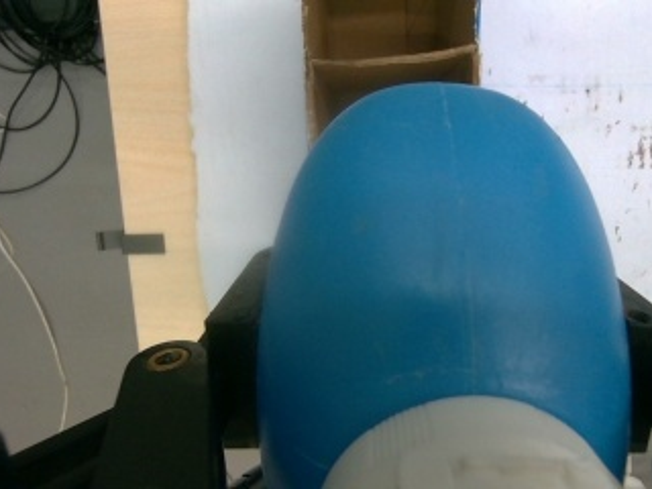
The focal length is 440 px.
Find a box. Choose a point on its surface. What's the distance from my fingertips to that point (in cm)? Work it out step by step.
Where the fingertips would meet: at (412, 275), depth ≈ 11.4 cm
Box: at (382, 43), depth ≈ 40.5 cm
Forward = object depth − fingertip depth = 40.5 − 11.4 = 29.1 cm
Right of the fingertips ≈ -0.3 cm
Down from the fingertips ≈ -19.3 cm
Total distance = √(forward² + right² + down²) = √(29.1² + (-0.3)² + (-19.3)²) = 34.9 cm
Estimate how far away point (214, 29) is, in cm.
41.8
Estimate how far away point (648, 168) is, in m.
0.43
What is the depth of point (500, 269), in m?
0.07
